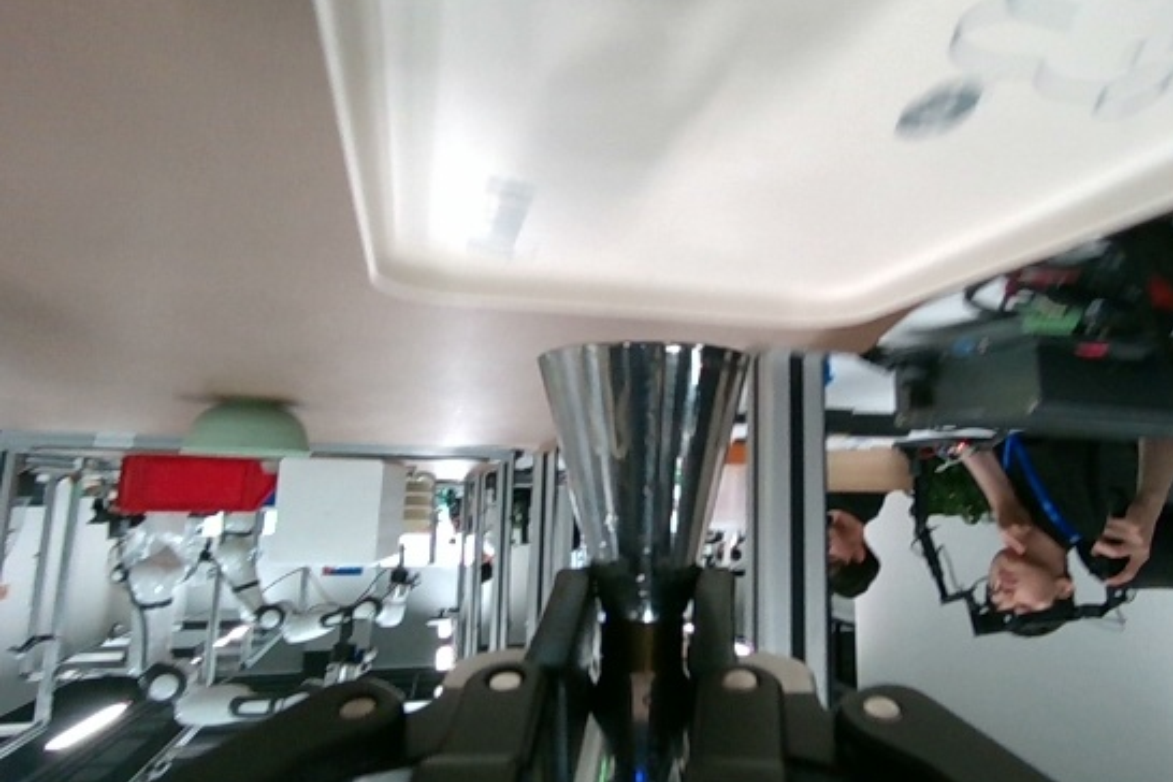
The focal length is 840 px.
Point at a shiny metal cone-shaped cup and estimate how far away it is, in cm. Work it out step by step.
Location: (641, 411)
Edge pixels: (644, 344), (644, 621)
Size in the image = 621 − 344 = 277 px
True size ≈ 4.9 cm
Depth = focal length × true size ÷ size in the image = 840 × 4.9 ÷ 277 = 14.9 cm
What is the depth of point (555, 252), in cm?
33.2
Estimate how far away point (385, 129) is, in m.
0.222
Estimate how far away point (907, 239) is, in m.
0.312
